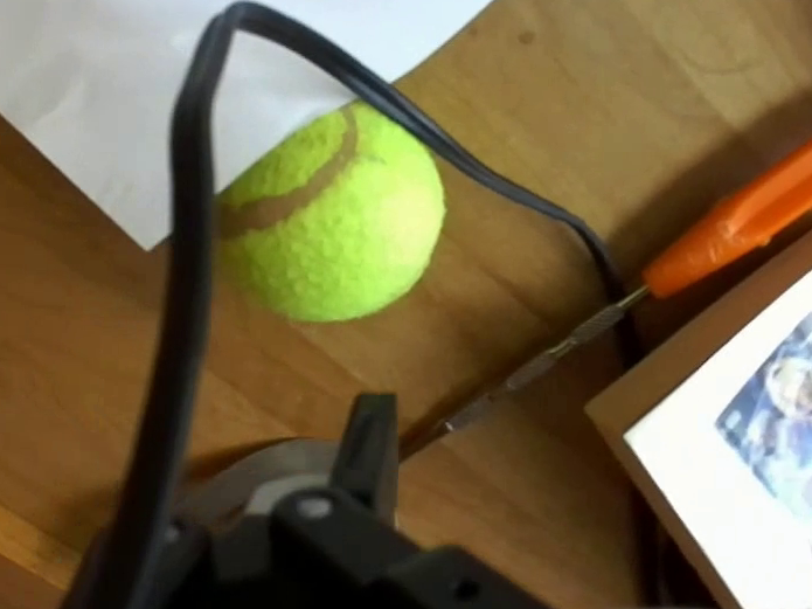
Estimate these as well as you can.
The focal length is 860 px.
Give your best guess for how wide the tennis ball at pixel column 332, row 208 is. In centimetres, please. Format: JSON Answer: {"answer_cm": 5.9}
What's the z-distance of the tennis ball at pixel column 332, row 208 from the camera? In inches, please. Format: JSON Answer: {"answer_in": 8.2}
